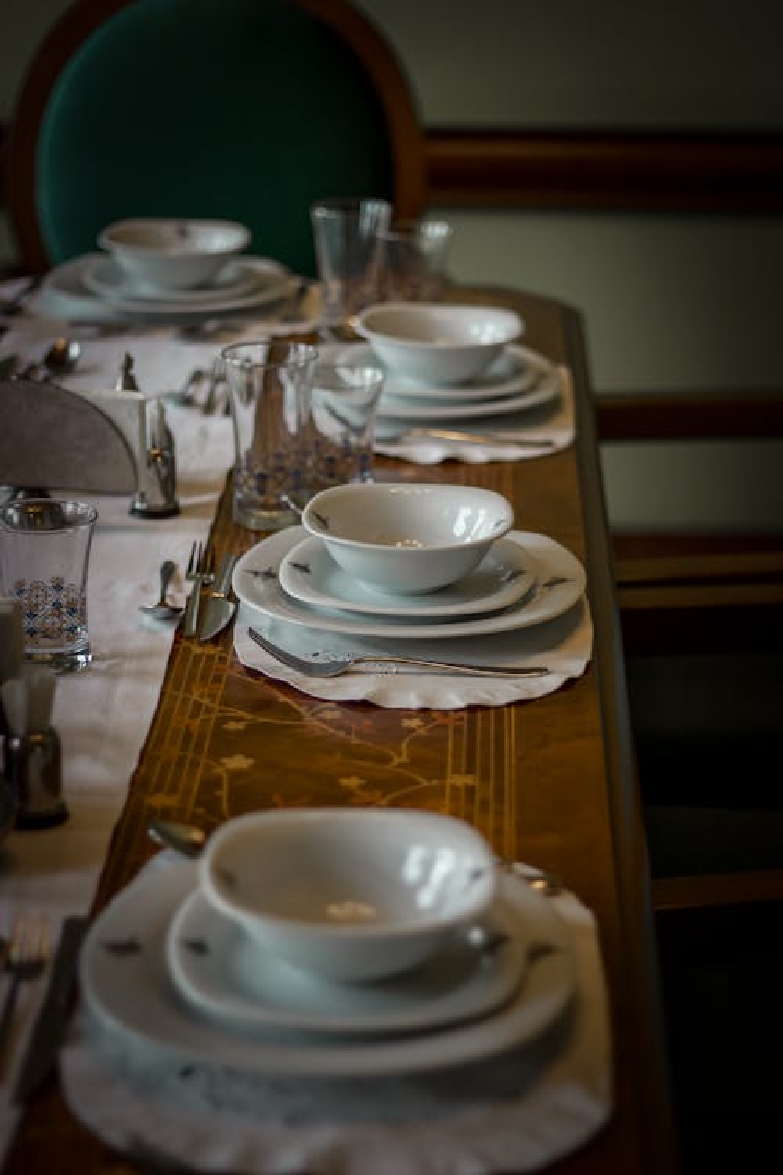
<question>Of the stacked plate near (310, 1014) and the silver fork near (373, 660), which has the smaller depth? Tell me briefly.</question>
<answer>That's the stacked plate.</answer>
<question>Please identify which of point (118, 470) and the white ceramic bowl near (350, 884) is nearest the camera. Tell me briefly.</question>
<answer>The white ceramic bowl near (350, 884) is the nearer one.</answer>
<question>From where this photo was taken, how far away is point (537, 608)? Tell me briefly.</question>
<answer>It's 5.8 ft away.</answer>
